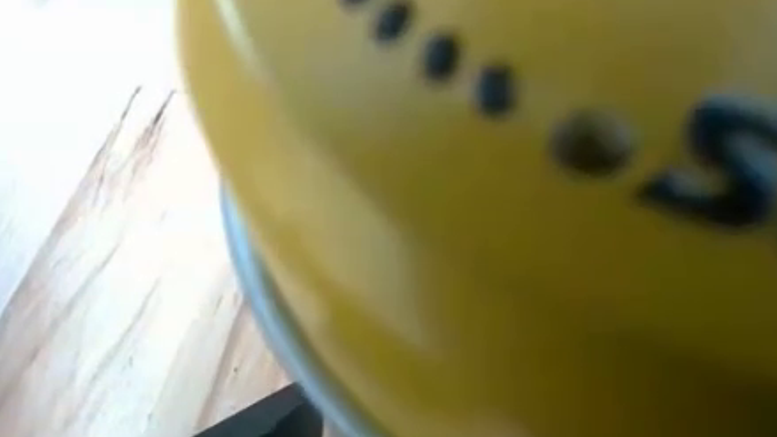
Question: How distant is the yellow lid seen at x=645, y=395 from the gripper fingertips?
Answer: It's 2.8 in.

